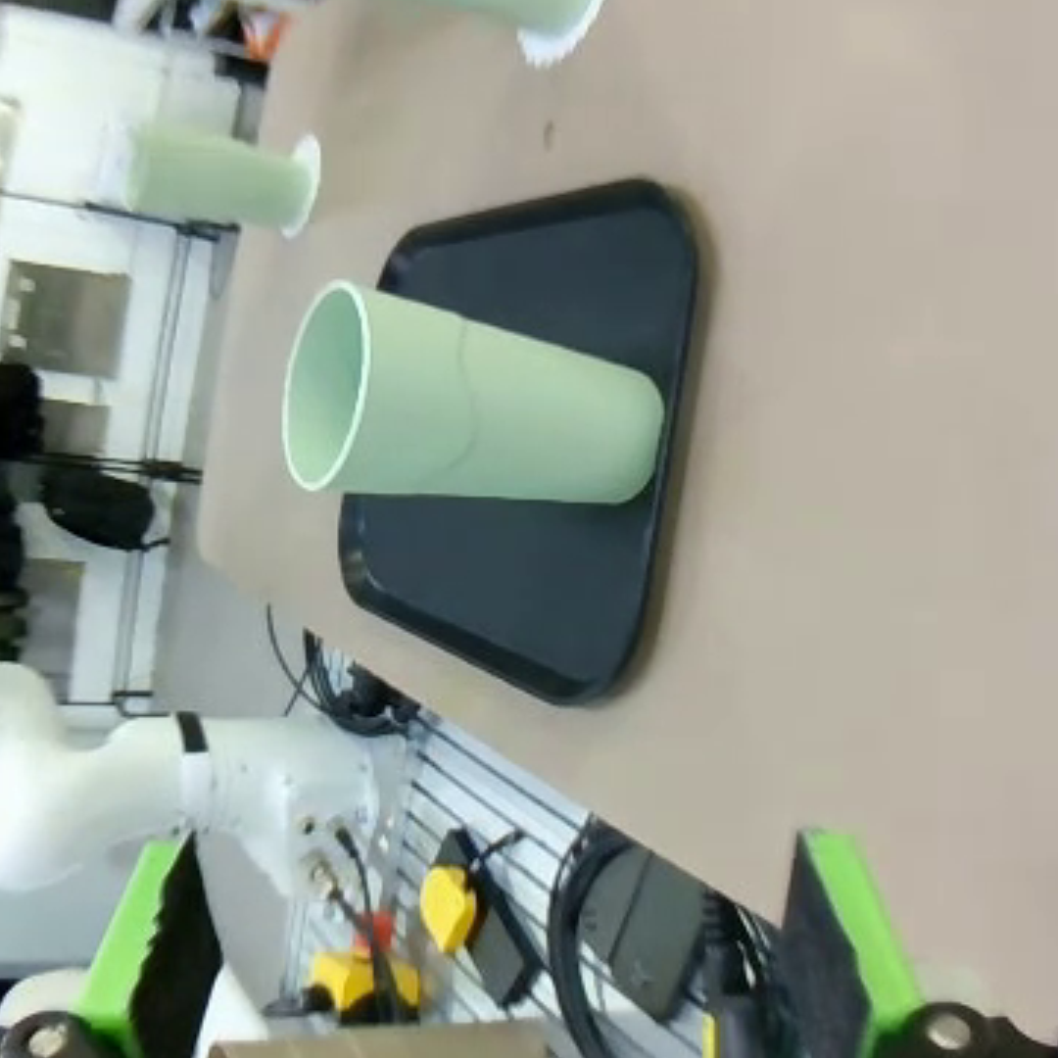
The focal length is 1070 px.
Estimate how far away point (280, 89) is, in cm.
104.0
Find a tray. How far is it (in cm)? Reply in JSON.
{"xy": [530, 589], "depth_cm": 56.9}
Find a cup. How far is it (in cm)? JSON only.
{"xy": [412, 398], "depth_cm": 40.6}
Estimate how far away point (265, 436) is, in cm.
95.7
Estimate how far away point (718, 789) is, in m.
0.44
